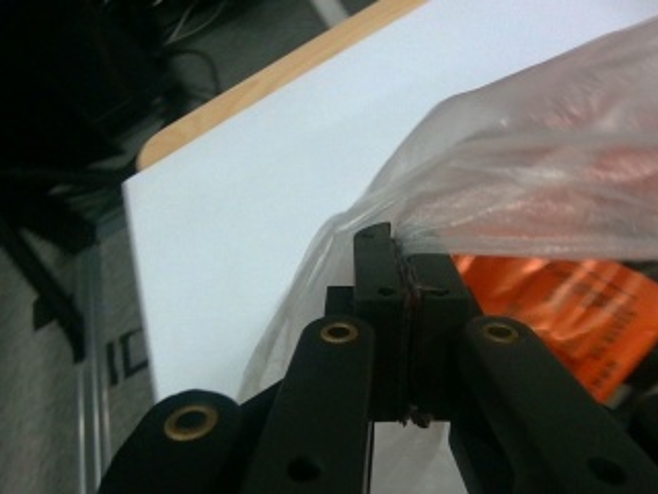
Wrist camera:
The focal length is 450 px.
Input: How far into the scene is the spot at pixel (x=48, y=213), counting from the camera (m)?
Output: 1.185
Input: Figure out whether the spot at pixel (x=9, y=324) or the spot at pixel (x=410, y=371) is nearer the camera.
Output: spot at pixel (x=410, y=371)
Input: I want to know how far the spot at pixel (x=502, y=408) is from the spot at pixel (x=397, y=334). I need it in m.
Output: 0.026
Input: Please tell me the depth of the spot at pixel (x=397, y=334) as seen from the camera. I need it in m.
Output: 0.080
Input: What's the camera's distance to the spot at pixel (x=502, y=408) (m)?
Output: 0.057
